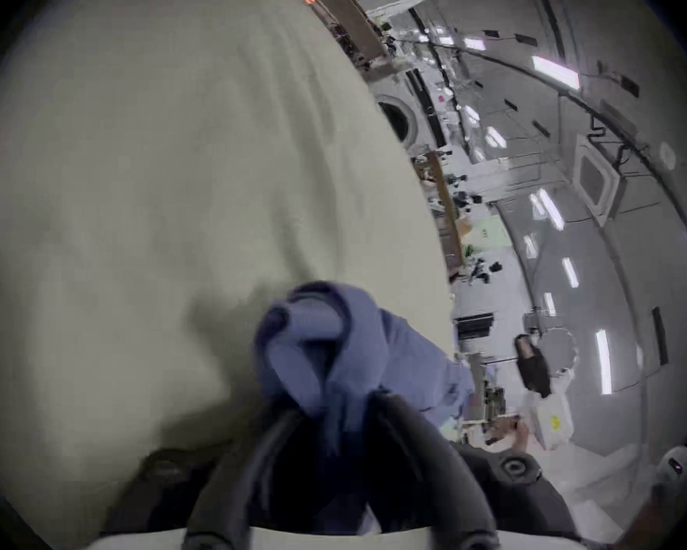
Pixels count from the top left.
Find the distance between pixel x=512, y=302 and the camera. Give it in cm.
497.1 cm

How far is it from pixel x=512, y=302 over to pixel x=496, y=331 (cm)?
93.4 cm

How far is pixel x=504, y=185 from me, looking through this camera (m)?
5.354 m

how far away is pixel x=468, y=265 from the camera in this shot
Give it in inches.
151.3 in

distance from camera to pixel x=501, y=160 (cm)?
515.3 cm

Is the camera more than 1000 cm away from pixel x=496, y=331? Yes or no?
No

